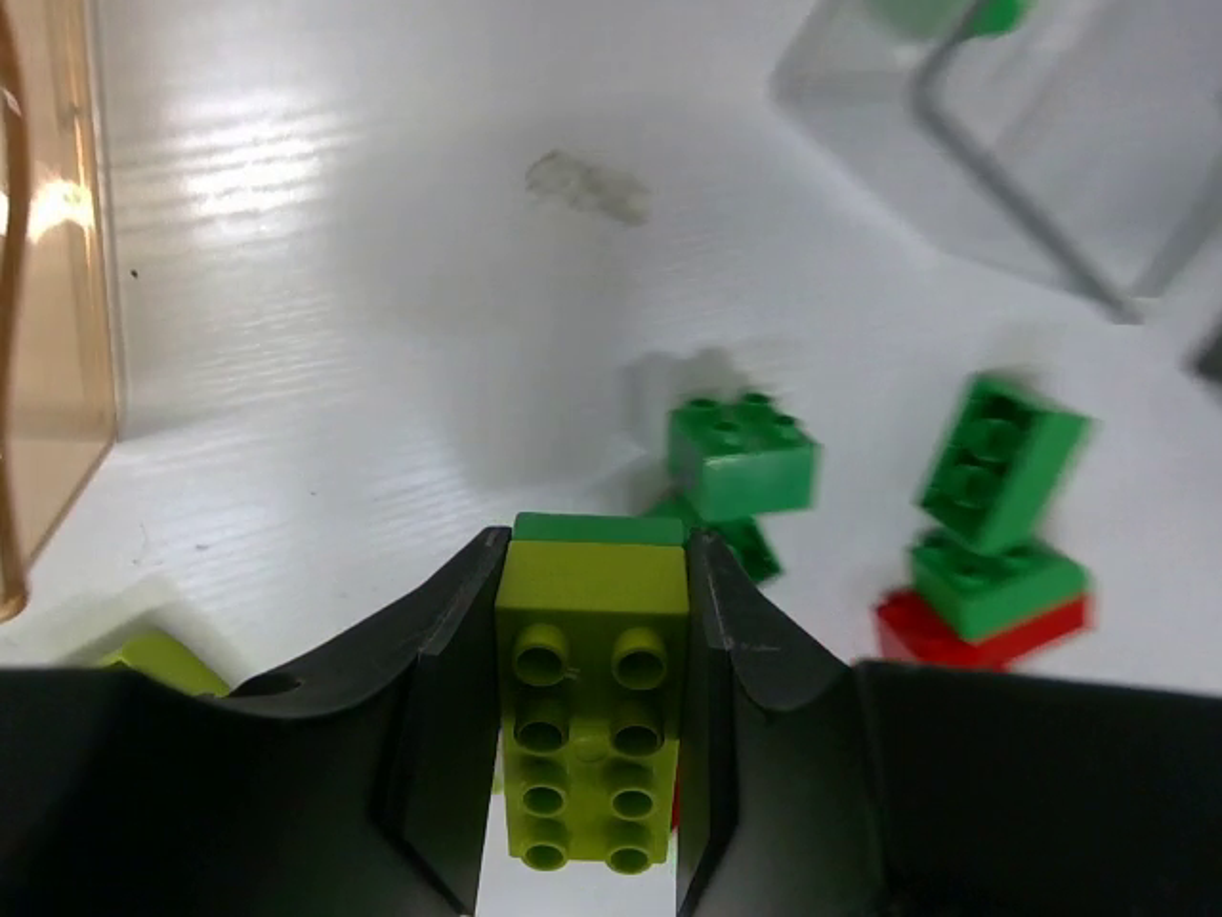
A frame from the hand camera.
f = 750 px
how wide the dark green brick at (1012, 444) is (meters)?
0.034
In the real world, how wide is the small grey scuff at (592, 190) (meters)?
0.011
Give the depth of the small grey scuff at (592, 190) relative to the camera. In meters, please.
0.181
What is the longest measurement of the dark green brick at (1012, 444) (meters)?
0.049
